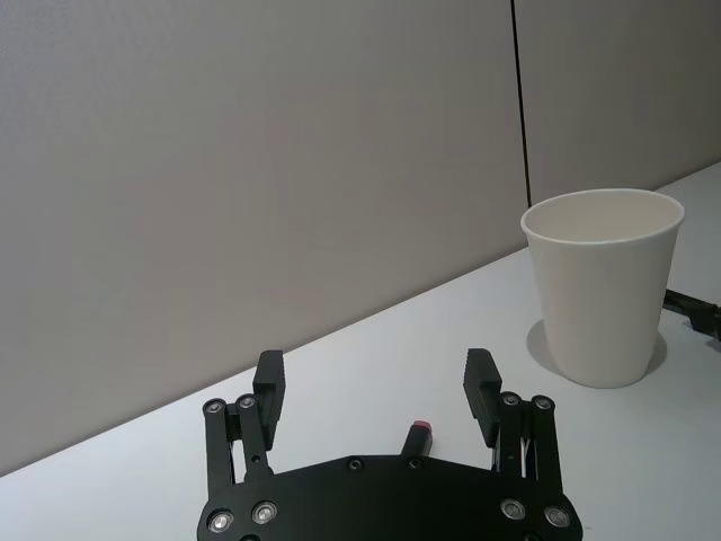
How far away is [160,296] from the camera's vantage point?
367 millimetres

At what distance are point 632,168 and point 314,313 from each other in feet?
1.406

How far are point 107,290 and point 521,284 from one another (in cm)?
36.8

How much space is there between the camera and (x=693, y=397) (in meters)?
0.270

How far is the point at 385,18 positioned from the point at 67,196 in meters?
0.285

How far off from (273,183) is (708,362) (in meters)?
0.343

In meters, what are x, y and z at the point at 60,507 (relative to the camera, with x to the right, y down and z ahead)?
(-0.212, 0.166, 0.311)

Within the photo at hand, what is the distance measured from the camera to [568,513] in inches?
3.96

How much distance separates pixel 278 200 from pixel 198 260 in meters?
0.084

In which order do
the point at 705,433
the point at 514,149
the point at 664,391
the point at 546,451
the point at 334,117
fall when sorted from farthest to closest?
1. the point at 514,149
2. the point at 334,117
3. the point at 664,391
4. the point at 705,433
5. the point at 546,451

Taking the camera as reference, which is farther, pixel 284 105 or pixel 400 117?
pixel 400 117

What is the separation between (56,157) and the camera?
1.009ft

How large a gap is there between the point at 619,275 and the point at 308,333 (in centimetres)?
27.9

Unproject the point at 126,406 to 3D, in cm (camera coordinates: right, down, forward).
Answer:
(-20.3, 11.6, 38.4)

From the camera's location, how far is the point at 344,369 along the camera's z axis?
379mm

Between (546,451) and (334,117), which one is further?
(334,117)

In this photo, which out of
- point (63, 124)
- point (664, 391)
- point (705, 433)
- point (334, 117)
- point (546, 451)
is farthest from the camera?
point (334, 117)

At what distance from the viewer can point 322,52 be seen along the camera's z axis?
0.355 m

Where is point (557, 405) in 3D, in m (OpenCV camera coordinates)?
(0.130, 0.087, 0.290)

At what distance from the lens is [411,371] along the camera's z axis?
1.167 feet

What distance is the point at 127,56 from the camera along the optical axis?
1.001ft

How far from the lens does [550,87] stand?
1.487ft

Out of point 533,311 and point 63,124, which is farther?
point 533,311
